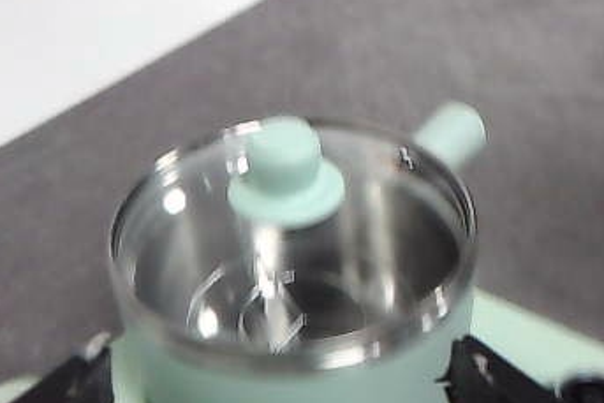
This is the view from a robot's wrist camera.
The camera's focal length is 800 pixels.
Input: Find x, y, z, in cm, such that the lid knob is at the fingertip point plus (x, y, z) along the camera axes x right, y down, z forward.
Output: [0.4, -2.3, 20.1]
